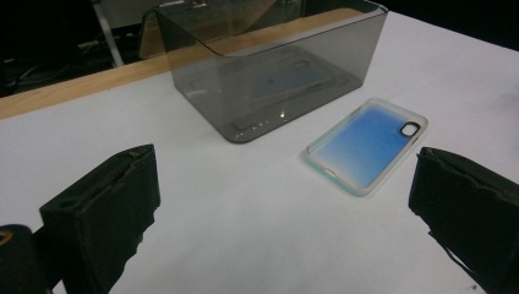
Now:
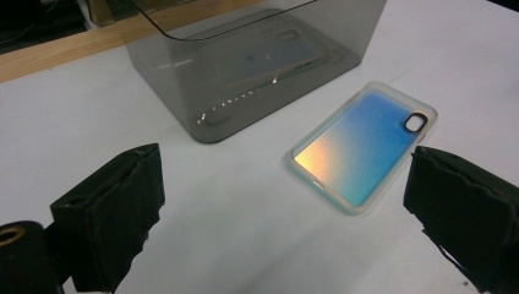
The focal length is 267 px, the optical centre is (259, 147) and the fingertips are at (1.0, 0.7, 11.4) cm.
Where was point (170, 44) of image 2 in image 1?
[219, 61]
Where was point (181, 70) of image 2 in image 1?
[224, 82]
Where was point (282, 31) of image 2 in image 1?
[295, 60]
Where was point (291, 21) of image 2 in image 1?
[303, 53]
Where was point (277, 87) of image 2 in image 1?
[293, 102]
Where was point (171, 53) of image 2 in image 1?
[219, 67]
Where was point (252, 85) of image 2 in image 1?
[274, 100]
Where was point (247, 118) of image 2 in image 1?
[270, 125]
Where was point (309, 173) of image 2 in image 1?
[322, 164]
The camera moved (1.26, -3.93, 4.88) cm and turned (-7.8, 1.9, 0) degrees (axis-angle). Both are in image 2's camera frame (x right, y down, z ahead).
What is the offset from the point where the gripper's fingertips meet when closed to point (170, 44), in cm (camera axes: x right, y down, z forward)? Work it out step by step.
In image 1: (219, 61)
Lens distortion: small
With the camera's turn undone = (219, 61) rotated by (7.8, -1.9, 0) degrees = (207, 18)
Shift in x = 207 − 170 = 37 px
Pixels from centre = 207 − 259 = -52 px
Depth = (focal length × move right − pixels from centre × move ahead) / shift = (267 × 1.26 − (-52) × 4.88) / 37 = (336.42 − (-253.76)) / 37 = 590.18 / 37 = 16.0 cm
Right of the camera = (x − centre x) × depth / focal length = (170 − 259) × 16.0 / 267 = -5.3 cm
Down from the camera = (y − centre y) × depth / focal length = (44 − 147) × 16.0 / 267 = -6.2 cm
From the fingertips = (right, down, depth) − fingertips = (-5.3, -6.2, 16.0) − (1.0, 0.7, 11.4) = (-6.3, -6.9, 4.6) cm
Would the fingertips close on that exact spot? no
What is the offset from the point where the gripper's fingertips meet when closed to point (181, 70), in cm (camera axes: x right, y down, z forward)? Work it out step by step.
In image 1: (224, 82)
Lens distortion: small
With the camera's turn undone = (224, 82) rotated by (7.8, -1.9, 0) degrees = (213, 41)
Shift in x = 213 − 181 = 32 px
Pixels from centre = 213 − 259 = -46 px
Depth = (focal length × move right − pixels from centre × move ahead) / shift = (267 × 1.26 − (-46) × 4.88) / 32 = (336.42 − (-224.48)) / 32 = 560.9 / 32 = 17.5 cm
Right of the camera = (x − centre x) × depth / focal length = (181 − 259) × 17.5 / 267 = -5.1 cm
Down from the camera = (y − centre y) × depth / focal length = (70 − 147) × 17.5 / 267 = -5.0 cm
From the fingertips = (right, down, depth) − fingertips = (-5.1, -5.0, 17.5) − (1.0, 0.7, 11.4) = (-6.1, -5.7, 6.1) cm
Would the fingertips close on that exact spot? no
